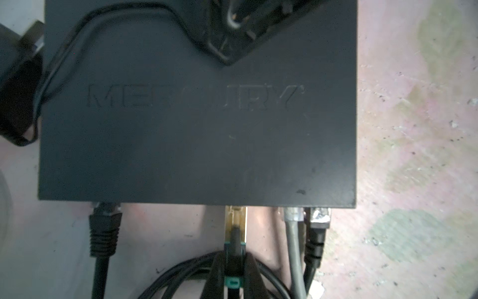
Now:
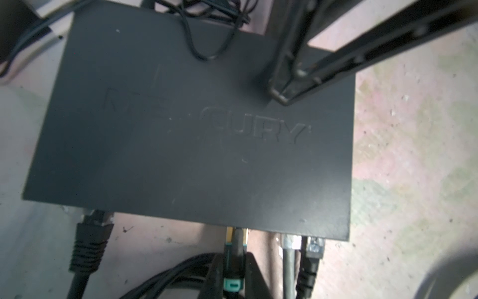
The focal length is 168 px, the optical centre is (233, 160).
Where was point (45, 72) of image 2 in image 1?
hidden
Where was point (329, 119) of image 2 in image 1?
moved
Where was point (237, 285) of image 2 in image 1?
moved
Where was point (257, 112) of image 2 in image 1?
moved
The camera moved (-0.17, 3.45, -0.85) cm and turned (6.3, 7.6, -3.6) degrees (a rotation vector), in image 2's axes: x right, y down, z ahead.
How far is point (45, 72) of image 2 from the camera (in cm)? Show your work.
Same point in image 1: hidden, so can't triangulate
Depth by eye ≈ 10.8 cm
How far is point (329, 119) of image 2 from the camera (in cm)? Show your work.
Same point in image 1: it moved, so can't triangulate
Depth by eye ≈ 9.4 cm
